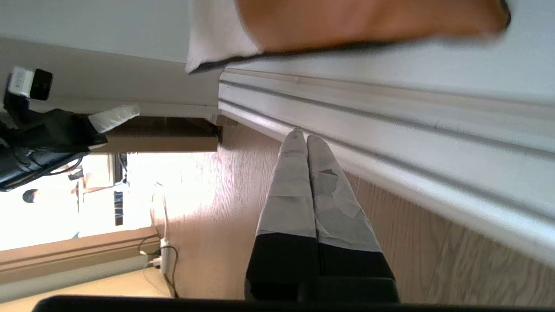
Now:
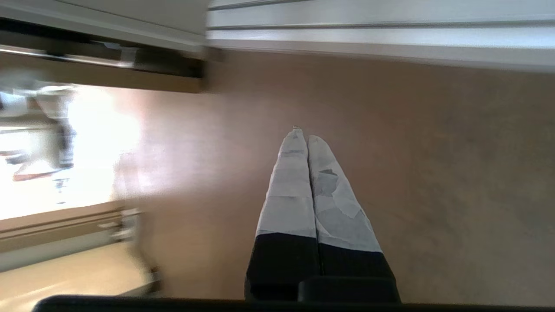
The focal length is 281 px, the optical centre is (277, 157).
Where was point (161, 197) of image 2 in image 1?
[189, 235]
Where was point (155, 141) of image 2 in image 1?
[185, 181]
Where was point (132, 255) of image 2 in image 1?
[162, 280]
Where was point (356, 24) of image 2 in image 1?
[338, 140]
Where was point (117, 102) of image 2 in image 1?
hidden
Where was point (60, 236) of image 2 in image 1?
[105, 259]
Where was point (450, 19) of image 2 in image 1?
[429, 168]
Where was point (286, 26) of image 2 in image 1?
[278, 118]
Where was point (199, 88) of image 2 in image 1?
[218, 143]
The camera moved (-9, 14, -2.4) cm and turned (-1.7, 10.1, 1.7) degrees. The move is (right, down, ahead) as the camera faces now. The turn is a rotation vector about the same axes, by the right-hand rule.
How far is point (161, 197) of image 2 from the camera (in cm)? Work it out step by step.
In image 1: (189, 235)
Lens distortion: small
Corrected for the turn = (189, 235) rotated by (1.7, -10.1, -1.7) degrees = (134, 235)
Parallax in y = 235 - 197 = 38 px
Pixels from centre = 235 - 157 = 78 px
Depth = (focal length * move down - pixels from centre * move ahead) / parallax = (281 * 14 - 78 * (-2.4)) / 38 = (3934 - (-187.2)) / 38 = 4121.2 / 38 = 108.5 cm
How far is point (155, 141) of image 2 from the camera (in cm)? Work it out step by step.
In image 1: (185, 181)
Lens distortion: small
Corrected for the turn = (185, 181) rotated by (1.7, -10.1, -1.7) degrees = (127, 178)
Parallax in y = 178 - 141 = 37 px
Pixels from centre = 178 - 157 = 21 px
Depth = (focal length * move down - pixels from centre * move ahead) / parallax = (281 * 14 - 21 * (-2.4)) / 37 = (3934 - (-50.4)) / 37 = 3984.4 / 37 = 107.7 cm
